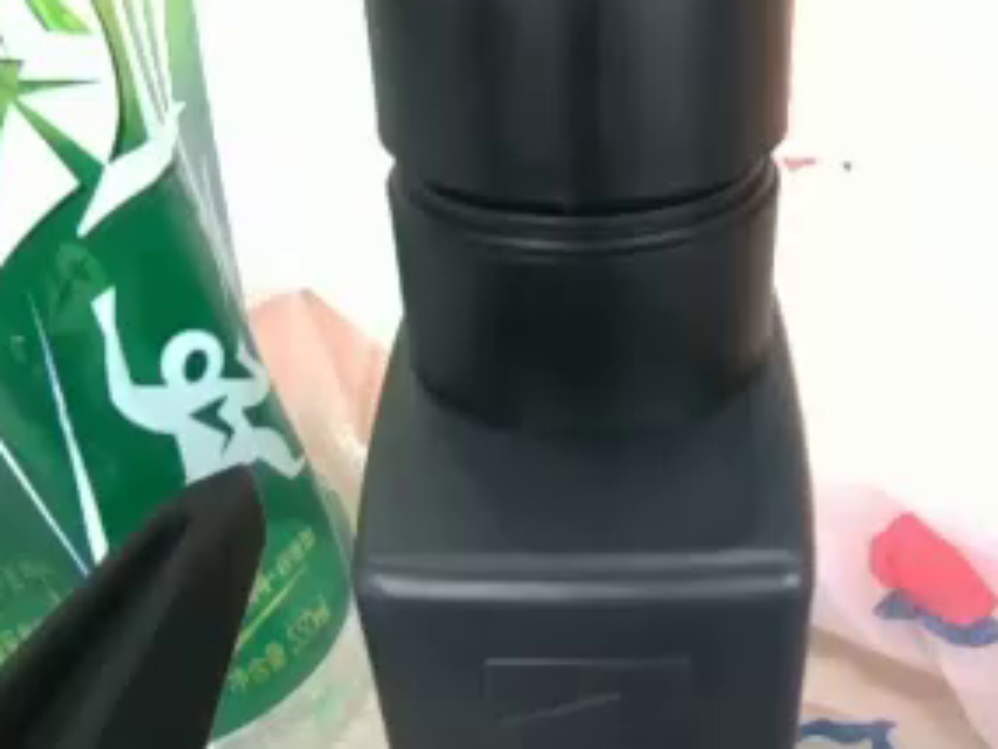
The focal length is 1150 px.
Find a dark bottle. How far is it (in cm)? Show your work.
Position in the image: (583, 558)
Edge pixels: (362, 518), (810, 518)
Size in the image = 810 - 362 = 448 px
Physical size ≈ 3.4 cm
Distance = focal length * physical size / size in the image = 1150 * 3.4 / 448 = 8.7 cm
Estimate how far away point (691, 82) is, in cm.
8.1
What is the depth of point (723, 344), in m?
0.094
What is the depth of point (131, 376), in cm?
14.6
